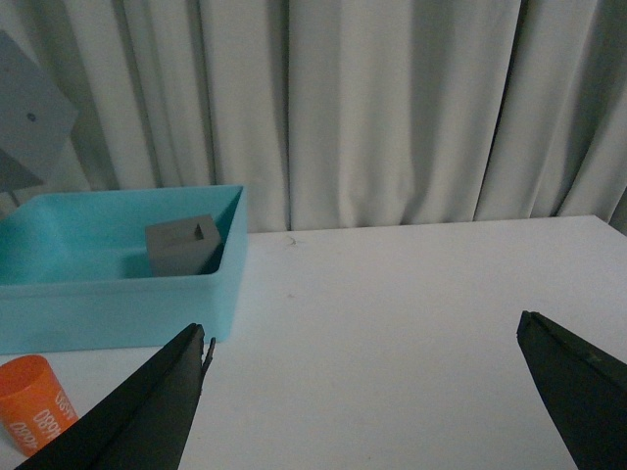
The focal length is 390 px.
Would moving the gripper 9 inches in its pointing direction leave it still before the gray cube seen at column 181, row 245? Yes or no?
Answer: yes
For the gray cube seen at column 181, row 245, what's the left/right correction for the gripper?
Answer: left: 6.7 inches
